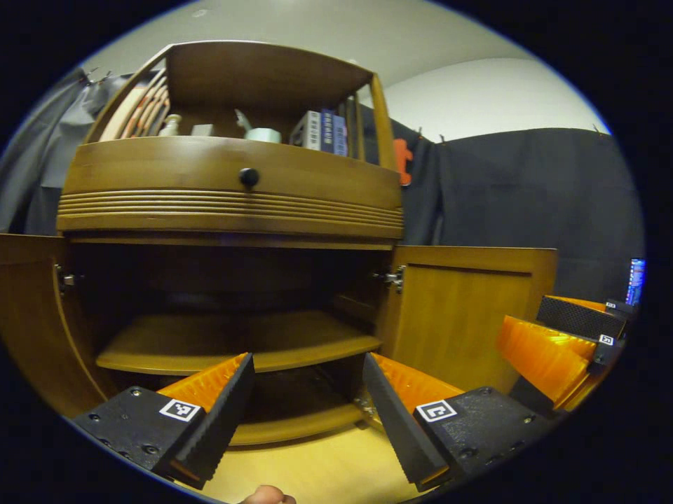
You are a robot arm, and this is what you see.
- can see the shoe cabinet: Y.
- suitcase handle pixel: Not in this picture.
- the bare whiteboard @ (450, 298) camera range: Not visible.
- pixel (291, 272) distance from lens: 589 mm.
